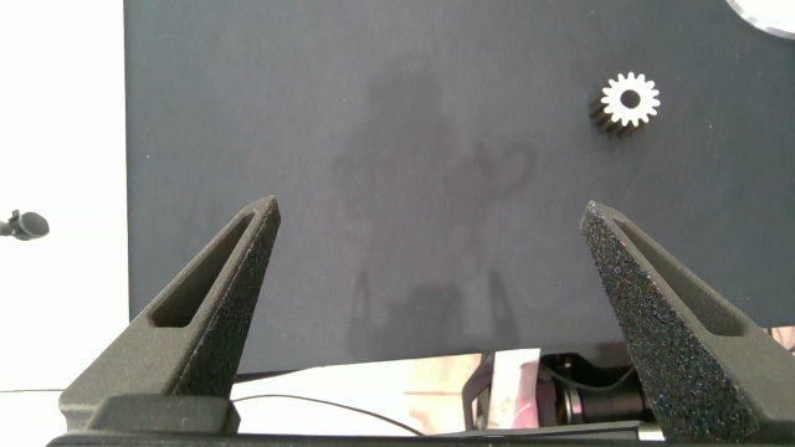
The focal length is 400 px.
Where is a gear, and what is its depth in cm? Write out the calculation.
Position in the image: (622, 109)
Edges: (604, 88), (649, 120)
Size in pixels = √((649 - 604)² + (120 - 88)²) = 55 px
True size ≈ 4.0 cm
Depth = focal length · true size / size in pixels = 400 · 4.0 / 55 = 29.1 cm
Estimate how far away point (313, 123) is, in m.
0.345
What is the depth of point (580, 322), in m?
0.311
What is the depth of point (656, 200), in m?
0.317
